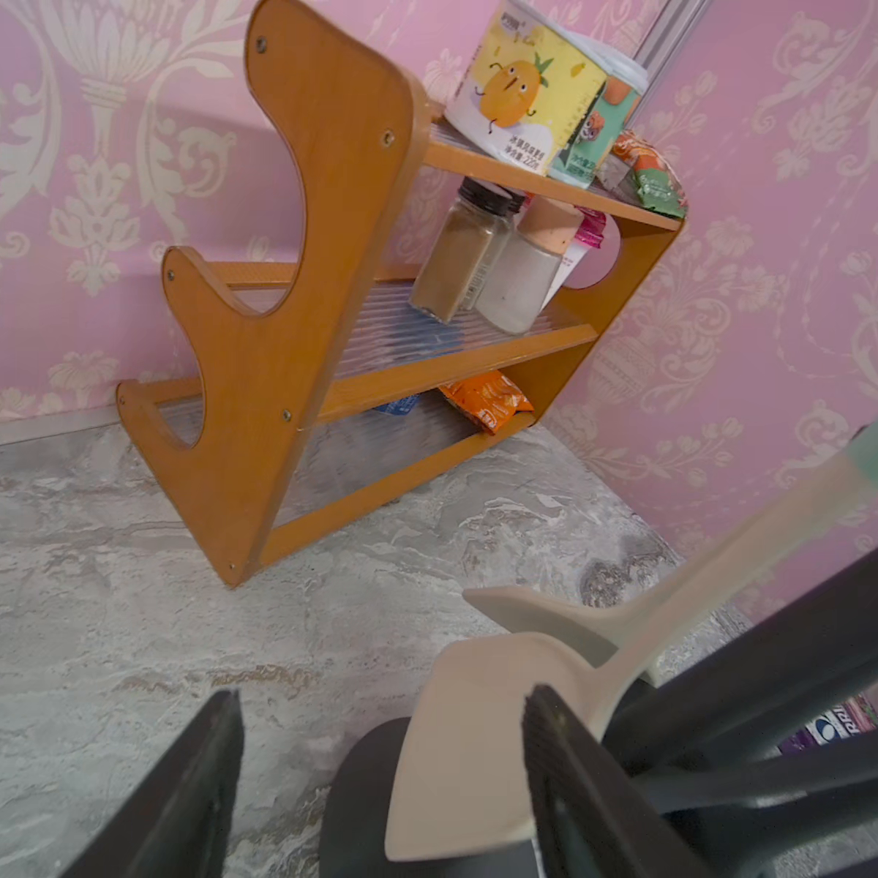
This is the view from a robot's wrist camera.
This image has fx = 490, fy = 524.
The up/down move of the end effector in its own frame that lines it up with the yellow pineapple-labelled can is 12.6 cm up.
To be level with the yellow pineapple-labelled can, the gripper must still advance 25.2 cm.
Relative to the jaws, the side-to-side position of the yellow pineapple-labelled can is 8.0 cm right.
